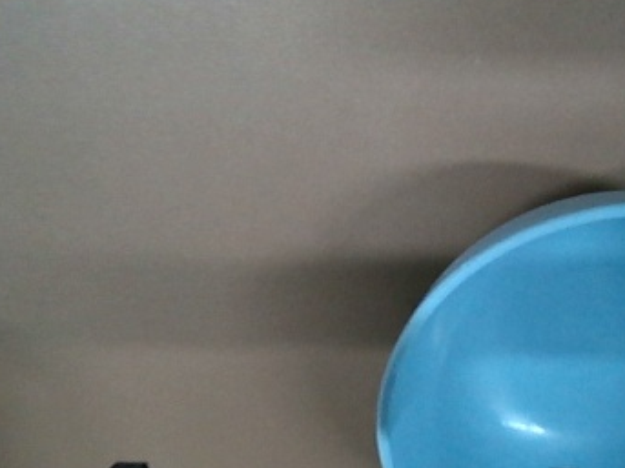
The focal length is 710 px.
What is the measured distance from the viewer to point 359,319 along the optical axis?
0.25 m

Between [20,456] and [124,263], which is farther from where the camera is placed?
[20,456]

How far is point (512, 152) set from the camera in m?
0.21

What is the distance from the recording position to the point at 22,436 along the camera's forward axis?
0.30 m

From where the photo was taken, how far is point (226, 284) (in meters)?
0.25

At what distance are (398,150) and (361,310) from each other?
5.9 cm

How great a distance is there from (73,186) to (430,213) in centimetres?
12.1

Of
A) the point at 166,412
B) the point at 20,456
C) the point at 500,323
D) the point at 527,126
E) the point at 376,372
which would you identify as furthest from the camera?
the point at 20,456

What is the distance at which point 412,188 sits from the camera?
225 mm

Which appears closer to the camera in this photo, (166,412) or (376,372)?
(376,372)

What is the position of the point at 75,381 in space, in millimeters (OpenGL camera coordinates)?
(-90, -57, -281)

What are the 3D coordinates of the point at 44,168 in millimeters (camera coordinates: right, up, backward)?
(-89, 22, -248)

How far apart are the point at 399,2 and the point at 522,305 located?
104mm

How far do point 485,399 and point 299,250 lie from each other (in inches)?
3.24

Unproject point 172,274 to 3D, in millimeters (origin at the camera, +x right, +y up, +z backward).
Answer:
(-48, -14, -254)

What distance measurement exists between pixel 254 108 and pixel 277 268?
5.5cm

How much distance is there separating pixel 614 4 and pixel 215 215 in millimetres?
141

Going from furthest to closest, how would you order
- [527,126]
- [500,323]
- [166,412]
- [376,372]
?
1. [166,412]
2. [376,372]
3. [500,323]
4. [527,126]

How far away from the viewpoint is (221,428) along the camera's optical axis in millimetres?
277

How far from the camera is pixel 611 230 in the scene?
21.3 cm

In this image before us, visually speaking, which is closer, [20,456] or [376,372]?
[376,372]

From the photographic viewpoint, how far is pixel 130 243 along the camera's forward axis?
25.3 cm

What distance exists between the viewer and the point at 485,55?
205 millimetres
